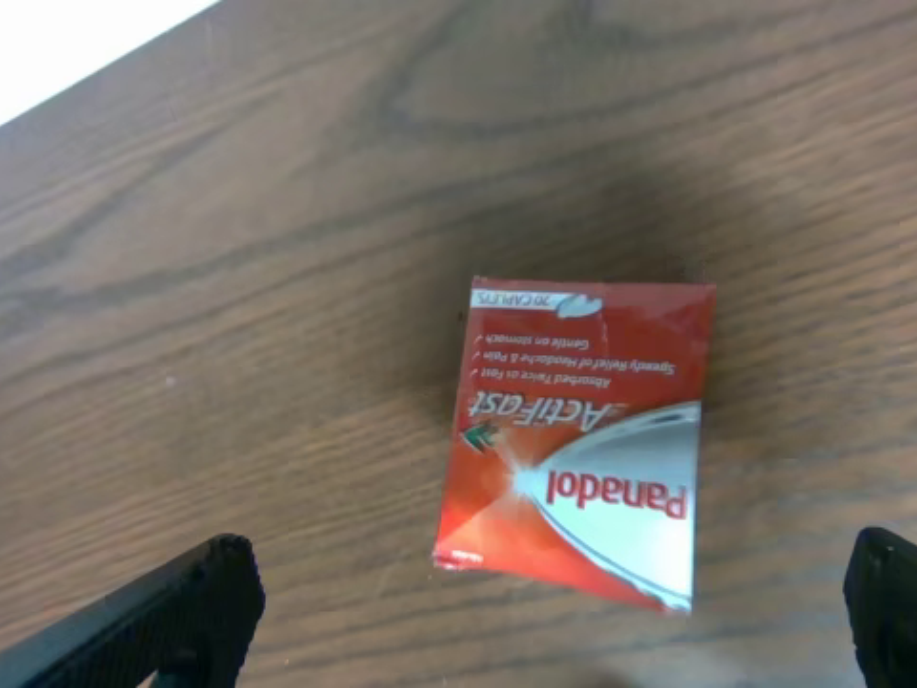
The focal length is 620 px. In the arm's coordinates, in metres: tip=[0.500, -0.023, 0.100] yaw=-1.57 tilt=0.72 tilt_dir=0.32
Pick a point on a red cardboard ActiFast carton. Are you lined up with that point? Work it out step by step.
Red cardboard ActiFast carton: pixel (568, 490)
Going straight down, the gripper lands at: (608, 532)
Offset right in the picture ≈ -0.011 m
Offset up in the picture ≈ 0.010 m
Picture right, in the arm's axes = (cos(yaw), sin(yaw)) = (cos(-1.57), sin(-1.57)) = (0.001, -1.000)
Picture up, in the arm's axes = (-sin(yaw), cos(yaw)) = (1.000, 0.001)
Move = offset right × picture right + offset up × picture up = -0.011 × (0.001, -1.000) + 0.010 × (1.000, 0.001) = (0.010, 0.011) m
Target = tip + move = (0.500, -0.023) + (0.010, 0.011) = (0.510, -0.012) m
Length of the move = √(0.010² + 0.011²) = 0.015 m
Lined up (within 0.02 m)? 0.015 < 0.02, so yes
